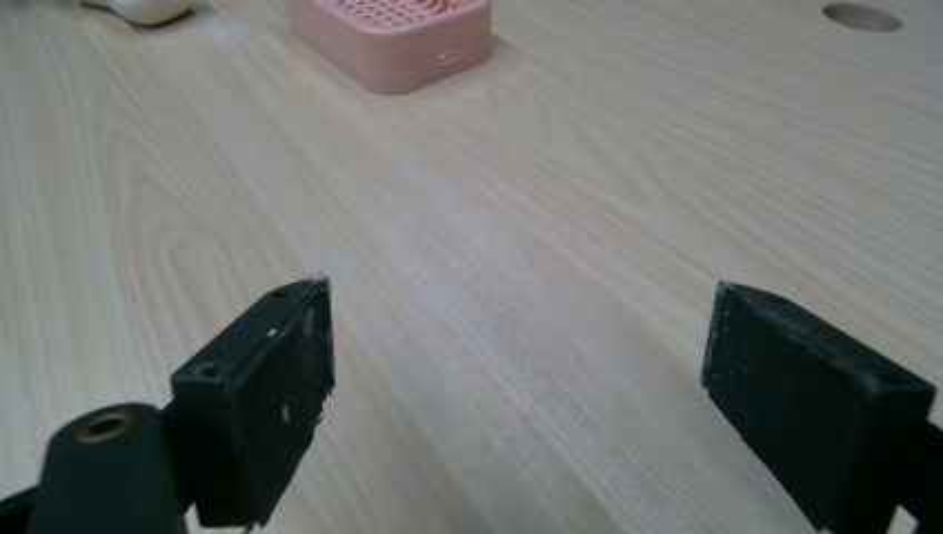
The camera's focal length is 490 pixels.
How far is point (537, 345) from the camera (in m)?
0.158
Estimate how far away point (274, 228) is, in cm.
19.2
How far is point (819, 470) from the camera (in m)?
0.070
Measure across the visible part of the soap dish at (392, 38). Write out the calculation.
True size ≈ 10.5 cm
Opposite edges: (312, 47), (492, 47)
Size in pixels = 492 - 312 = 180 px
